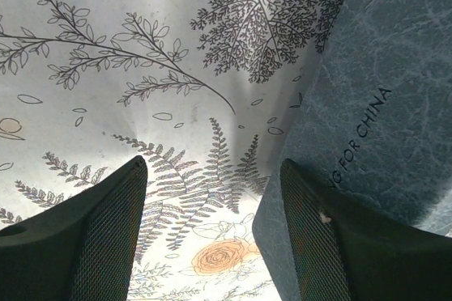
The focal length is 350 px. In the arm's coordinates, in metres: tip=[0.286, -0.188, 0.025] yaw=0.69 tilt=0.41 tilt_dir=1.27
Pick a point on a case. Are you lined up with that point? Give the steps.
Case: at (425, 59)
Where the gripper would land: (200, 135)
Error right in the image ≈ 0.043 m
Error up in the image ≈ 0.063 m
Image right, in the arm's axes = (cos(yaw), sin(yaw)) = (cos(0.69), sin(0.69)) = (0.771, 0.637)
Image up, in the arm's axes = (-sin(yaw), cos(yaw)) = (-0.637, 0.771)
Move = error right · image right + error up · image up = 0.043 · (0.771, 0.637) + 0.063 · (-0.637, 0.771) = (-0.007, 0.076) m
Target = tip + move = (0.286, -0.188) + (-0.007, 0.076) = (0.279, -0.112) m
Length of the move = √((-0.007)² + 0.076²) = 0.076 m
Lined up (within 0.02 m)? 0.076 ≥ 0.02, so no
